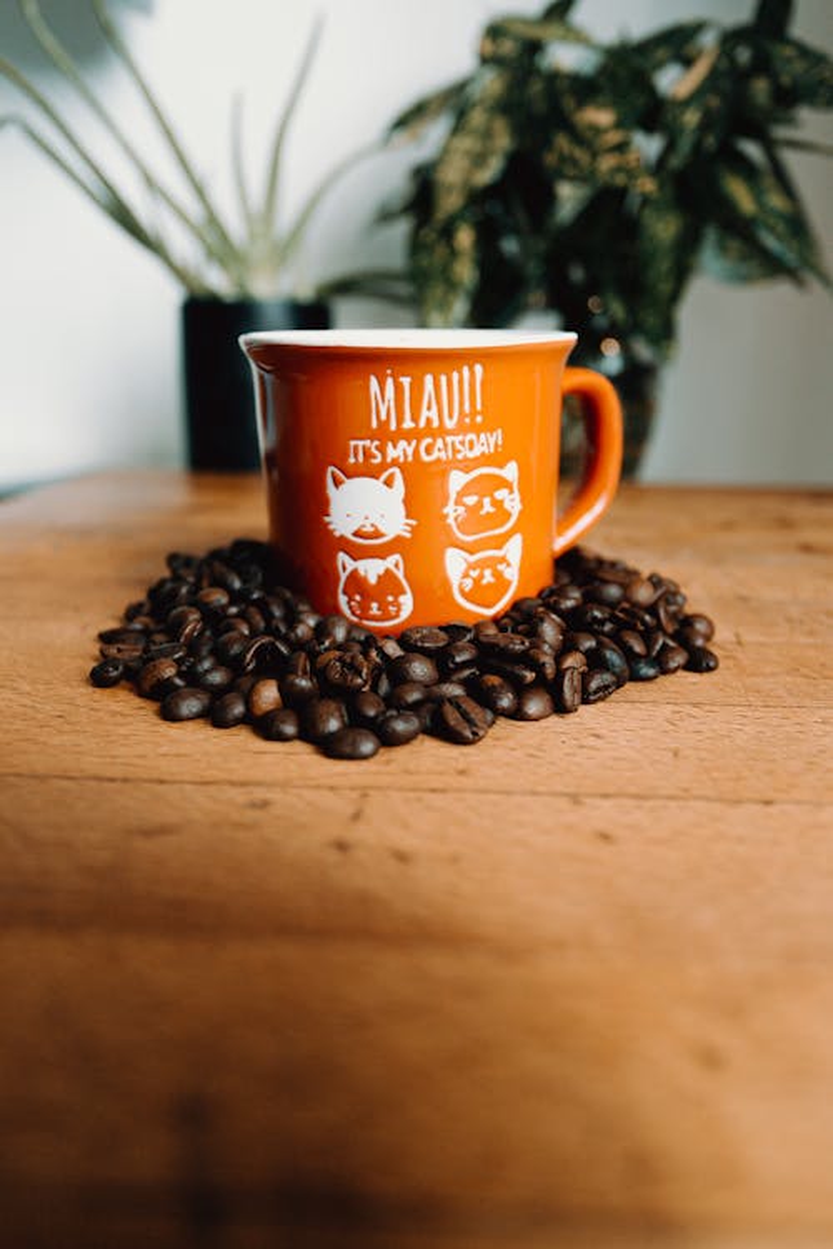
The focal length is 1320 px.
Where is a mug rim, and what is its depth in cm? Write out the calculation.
Position in the image: (409, 338)
Endpoints: (239, 338), (575, 338)
Span in the image = 575 - 239 = 336 px
Real span: about 9.8 cm
Depth = focal length * real span / span in the image = 1320 * 9.8 / 336 = 38.5 cm
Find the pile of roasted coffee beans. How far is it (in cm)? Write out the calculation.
Position in the image: (400, 678)
Endpoints: (100, 658), (705, 648)
Span in the image = sqrt((705 - 100)^2 + (658 - 648)^2) = 605 px
Real span: about 16.7 cm
Depth = focal length * real span / span in the image = 1320 * 16.7 / 605 = 36.4 cm
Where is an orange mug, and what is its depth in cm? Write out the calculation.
Position in the image: (423, 467)
Endpoints: (264, 463), (620, 467)
Span in the image = sqrt((620 - 264)^2 + (467 - 463)^2) = 356 px
Real span: about 10.0 cm
Depth = focal length * real span / span in the image = 1320 * 10.0 / 356 = 37.1 cm
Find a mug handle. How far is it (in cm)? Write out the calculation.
Position in the image: (597, 455)
Endpoints: (573, 545), (600, 373)
Span in the image = sqrt((600 - 573)^2 + (545 - 373)^2) = 174 px
Real span: about 5.5 cm
Depth = focal length * real span / span in the image = 1320 * 5.5 / 174 = 41.7 cm
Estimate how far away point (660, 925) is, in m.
0.268
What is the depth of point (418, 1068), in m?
0.241
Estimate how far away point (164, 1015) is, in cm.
24.9
